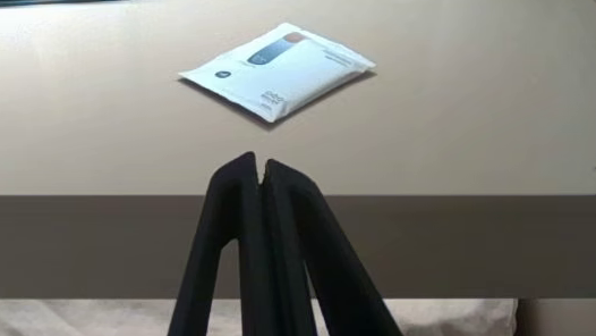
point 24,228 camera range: 45.2 centimeters
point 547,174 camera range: 49.7 centimeters
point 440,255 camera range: 49.9 centimeters
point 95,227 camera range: 45.8 centimeters
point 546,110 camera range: 56.0 centimeters
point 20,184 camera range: 44.8 centimeters
